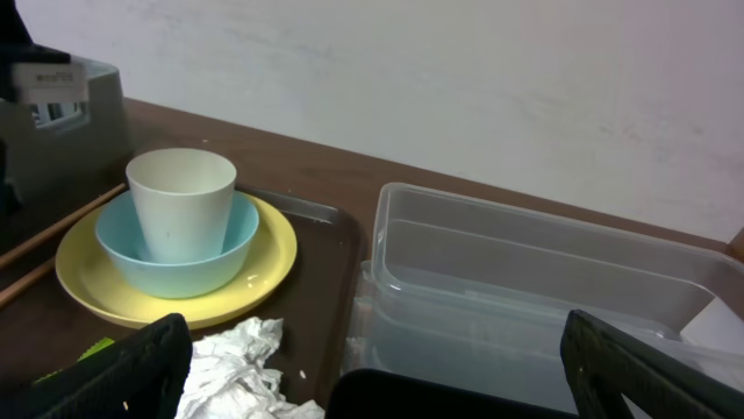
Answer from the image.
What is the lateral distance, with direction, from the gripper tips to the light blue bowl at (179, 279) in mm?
left 138

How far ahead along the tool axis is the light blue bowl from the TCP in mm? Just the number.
154

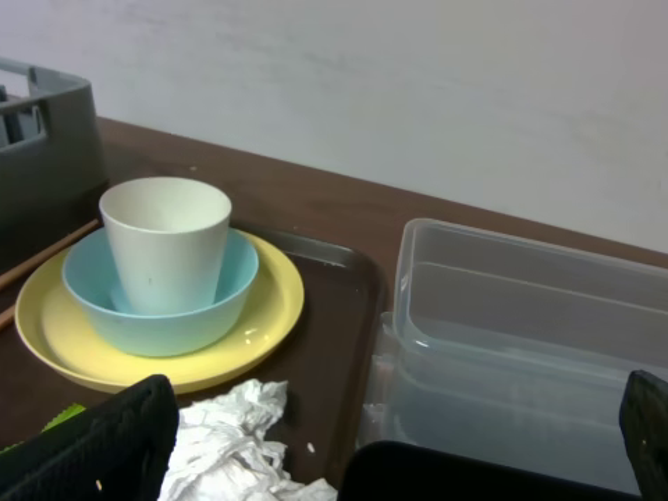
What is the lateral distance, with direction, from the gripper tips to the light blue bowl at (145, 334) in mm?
left 149

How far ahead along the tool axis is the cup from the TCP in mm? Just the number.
212

